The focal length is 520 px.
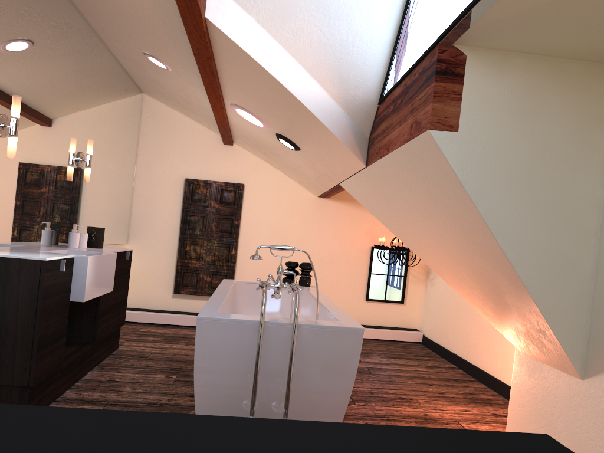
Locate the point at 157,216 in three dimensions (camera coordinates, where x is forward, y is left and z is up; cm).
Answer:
(579, 160, 35)

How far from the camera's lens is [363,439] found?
2.53 feet

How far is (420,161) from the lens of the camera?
2455 millimetres

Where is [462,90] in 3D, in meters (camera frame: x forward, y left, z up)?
(2.18, -0.67, 0.66)

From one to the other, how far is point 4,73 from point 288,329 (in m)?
1.99

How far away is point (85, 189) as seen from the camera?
4.17 m

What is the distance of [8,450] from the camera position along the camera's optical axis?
63cm

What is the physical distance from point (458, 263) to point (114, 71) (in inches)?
139

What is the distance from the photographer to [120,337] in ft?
15.9

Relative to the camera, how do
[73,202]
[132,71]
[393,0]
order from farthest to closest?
1. [132,71]
2. [73,202]
3. [393,0]

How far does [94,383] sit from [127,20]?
2.35 metres

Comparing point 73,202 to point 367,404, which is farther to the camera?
point 73,202

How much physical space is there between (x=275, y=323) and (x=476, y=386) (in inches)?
96.3

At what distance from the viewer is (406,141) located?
2505mm

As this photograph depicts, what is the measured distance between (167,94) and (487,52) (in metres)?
3.65

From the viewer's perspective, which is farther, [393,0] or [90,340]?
[90,340]

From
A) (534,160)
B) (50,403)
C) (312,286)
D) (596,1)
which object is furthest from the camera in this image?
(312,286)

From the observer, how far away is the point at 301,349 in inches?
99.2

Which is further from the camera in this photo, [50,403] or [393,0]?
[50,403]

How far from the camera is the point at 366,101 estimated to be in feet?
10.4

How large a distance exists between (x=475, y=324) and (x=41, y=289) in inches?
138

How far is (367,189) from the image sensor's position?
3.66 metres

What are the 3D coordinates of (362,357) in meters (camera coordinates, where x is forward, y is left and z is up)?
(4.90, -0.57, -1.04)
